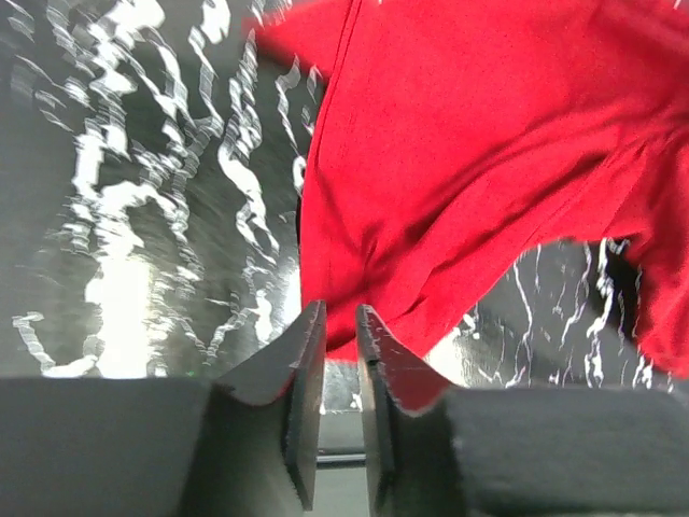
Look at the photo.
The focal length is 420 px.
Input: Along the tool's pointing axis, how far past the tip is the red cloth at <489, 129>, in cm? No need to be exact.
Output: About 24 centimeters.
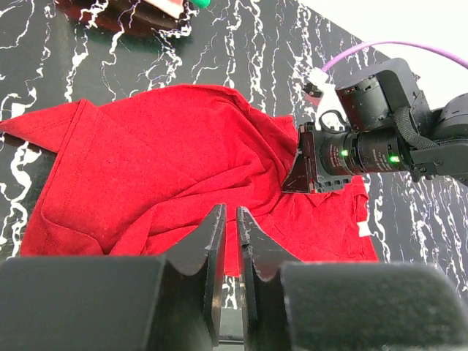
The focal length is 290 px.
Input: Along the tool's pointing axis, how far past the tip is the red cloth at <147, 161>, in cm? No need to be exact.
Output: About 19 centimeters.
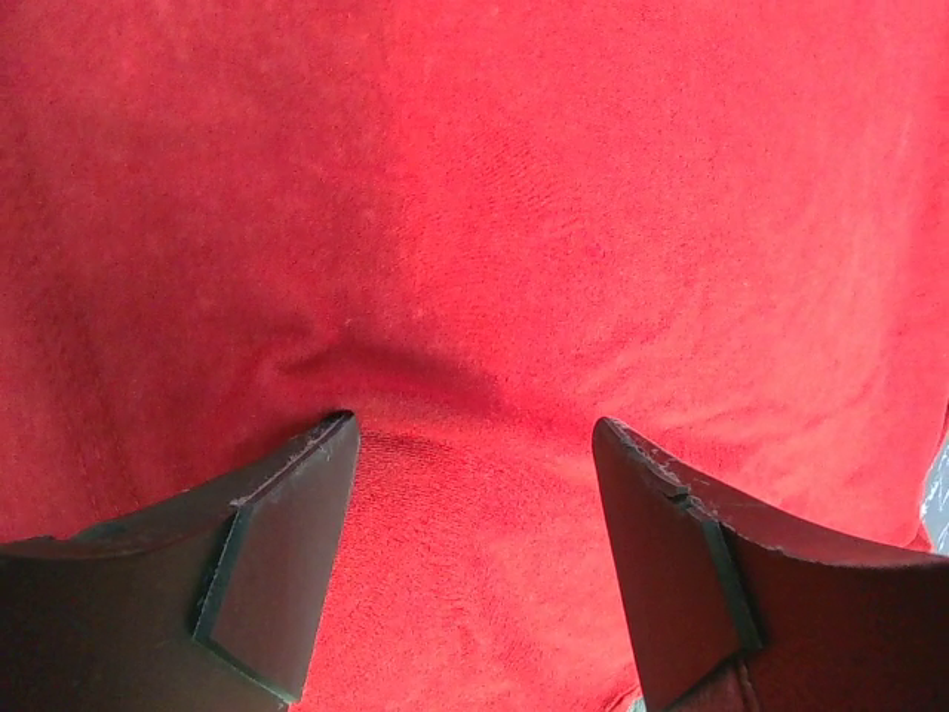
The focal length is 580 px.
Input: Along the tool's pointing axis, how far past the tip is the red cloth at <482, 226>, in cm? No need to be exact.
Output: About 5 centimeters.
